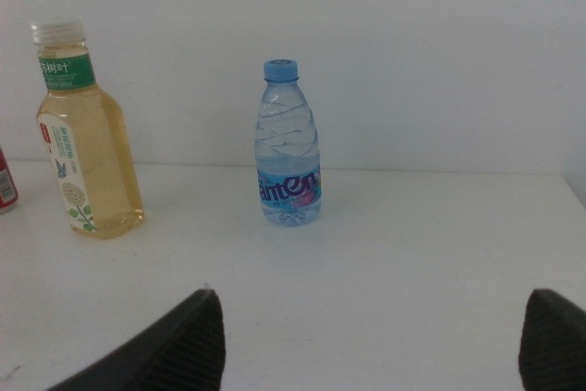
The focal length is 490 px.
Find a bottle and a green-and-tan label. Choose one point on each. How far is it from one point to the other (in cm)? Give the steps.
Bottle: pixel (80, 115), depth ≈ 44.1 cm
Green-and-tan label: pixel (68, 74), depth ≈ 42.7 cm
Offset across the image ≈ 3.4 cm
Depth offset = 44.1 - 42.7 = 1.4 cm
Distance = √(offset across the image² + depth offset²) = √(3.4² + 1.4²) = 3.7 cm
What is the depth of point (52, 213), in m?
0.545
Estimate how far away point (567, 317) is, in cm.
9.9
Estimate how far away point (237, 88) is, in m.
0.614
